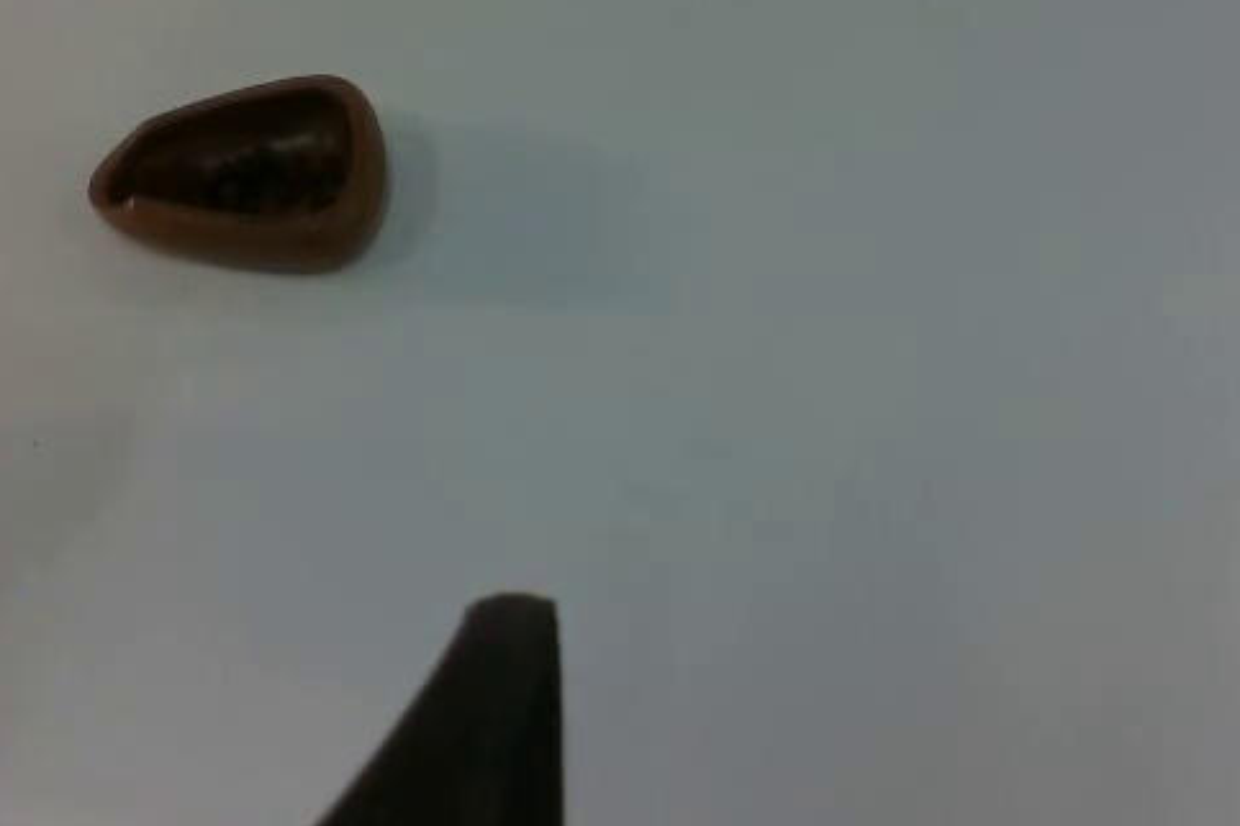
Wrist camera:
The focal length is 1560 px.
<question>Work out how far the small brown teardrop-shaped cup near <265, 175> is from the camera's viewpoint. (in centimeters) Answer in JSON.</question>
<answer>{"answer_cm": 52.5}</answer>
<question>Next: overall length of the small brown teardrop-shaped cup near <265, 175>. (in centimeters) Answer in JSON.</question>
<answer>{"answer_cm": 9.3}</answer>
